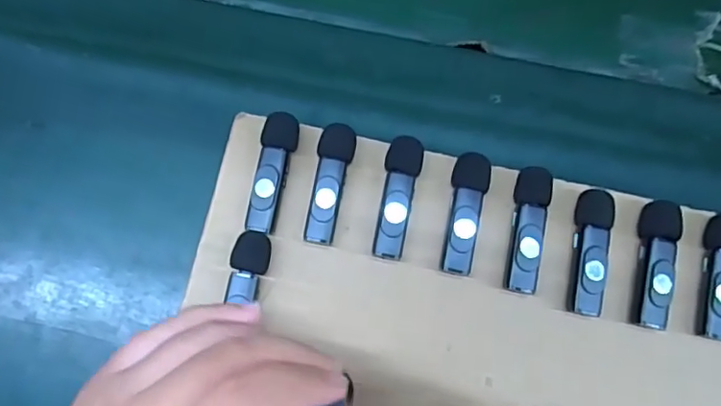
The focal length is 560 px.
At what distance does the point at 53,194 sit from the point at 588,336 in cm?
29.3

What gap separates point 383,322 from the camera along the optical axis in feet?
0.959

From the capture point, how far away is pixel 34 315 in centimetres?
28.0

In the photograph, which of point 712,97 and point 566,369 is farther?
point 712,97

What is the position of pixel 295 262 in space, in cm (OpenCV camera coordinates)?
(-3.5, 3.1, 29.5)

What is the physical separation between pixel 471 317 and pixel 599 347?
65 mm

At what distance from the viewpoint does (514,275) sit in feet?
0.962

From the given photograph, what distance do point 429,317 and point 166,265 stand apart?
140 millimetres

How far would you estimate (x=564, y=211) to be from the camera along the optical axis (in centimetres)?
31.1

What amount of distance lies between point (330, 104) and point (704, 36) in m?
0.240

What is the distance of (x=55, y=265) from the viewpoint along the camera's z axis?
0.291 m

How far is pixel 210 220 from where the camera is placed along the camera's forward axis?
11.61 inches

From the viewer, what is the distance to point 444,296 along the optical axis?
0.299 metres

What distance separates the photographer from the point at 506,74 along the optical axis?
1.110 feet

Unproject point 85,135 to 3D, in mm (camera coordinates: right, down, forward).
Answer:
(-154, -38, 305)

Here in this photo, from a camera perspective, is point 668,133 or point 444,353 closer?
point 444,353

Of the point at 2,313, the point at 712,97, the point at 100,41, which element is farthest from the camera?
the point at 712,97

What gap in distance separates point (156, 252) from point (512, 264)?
0.185 meters

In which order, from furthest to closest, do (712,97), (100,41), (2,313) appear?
1. (712,97)
2. (100,41)
3. (2,313)

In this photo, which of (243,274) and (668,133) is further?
(668,133)

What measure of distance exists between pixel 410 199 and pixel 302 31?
12.7 centimetres

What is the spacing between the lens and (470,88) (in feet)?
1.090

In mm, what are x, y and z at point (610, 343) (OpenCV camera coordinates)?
(126, 71, 296)
